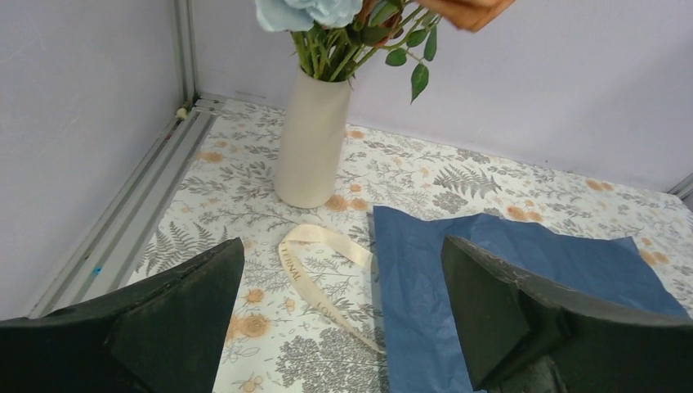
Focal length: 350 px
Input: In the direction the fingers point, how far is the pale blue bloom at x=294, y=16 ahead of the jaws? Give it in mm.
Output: Estimated 113 millimeters.
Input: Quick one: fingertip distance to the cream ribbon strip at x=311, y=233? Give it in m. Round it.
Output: My estimate: 0.36 meters.
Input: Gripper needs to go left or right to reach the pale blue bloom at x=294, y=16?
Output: Left, that's it.
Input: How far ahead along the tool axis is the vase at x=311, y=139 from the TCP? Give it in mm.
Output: Around 279 millimeters forward.
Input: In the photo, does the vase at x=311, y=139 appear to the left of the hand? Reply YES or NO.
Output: YES.
